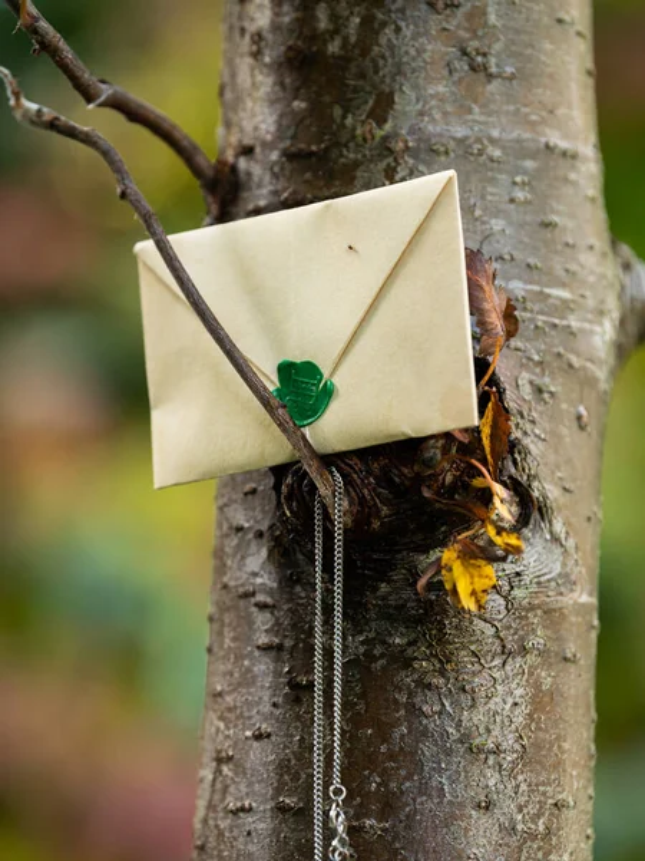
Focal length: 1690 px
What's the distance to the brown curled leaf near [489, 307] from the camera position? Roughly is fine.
Approx. 61 centimetres.
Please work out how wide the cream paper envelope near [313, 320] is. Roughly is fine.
Approx. 12 centimetres.
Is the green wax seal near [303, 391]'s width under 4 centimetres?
Yes.
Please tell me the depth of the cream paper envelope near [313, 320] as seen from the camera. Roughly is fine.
Approx. 61 centimetres.
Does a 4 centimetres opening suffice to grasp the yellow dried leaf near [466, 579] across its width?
Yes.
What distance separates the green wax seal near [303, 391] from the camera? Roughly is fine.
Approx. 61 centimetres.
